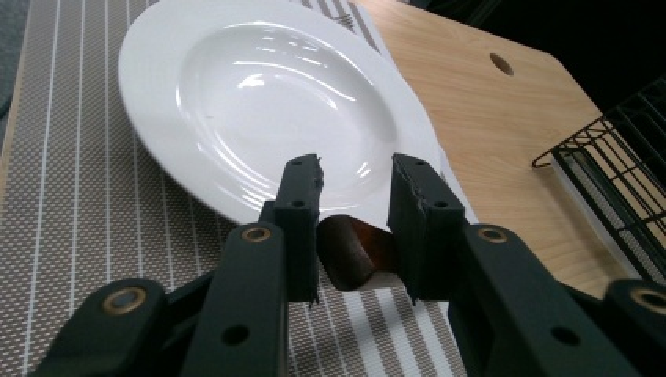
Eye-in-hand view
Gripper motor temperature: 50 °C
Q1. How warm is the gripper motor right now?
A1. The gripper motor is at 50 °C.

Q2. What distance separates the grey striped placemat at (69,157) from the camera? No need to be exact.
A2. Roughly 177 millimeters

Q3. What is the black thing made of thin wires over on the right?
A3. It looks like a wire rack or basket.

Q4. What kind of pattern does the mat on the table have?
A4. Stripes and a woven texture

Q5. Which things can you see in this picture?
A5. I can see a white plate, a placemat, a wooden table, a black wire rack, and a small dark brown object between the gripper's jaws.

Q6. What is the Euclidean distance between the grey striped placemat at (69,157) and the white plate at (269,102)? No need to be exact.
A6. Roughly 123 millimeters

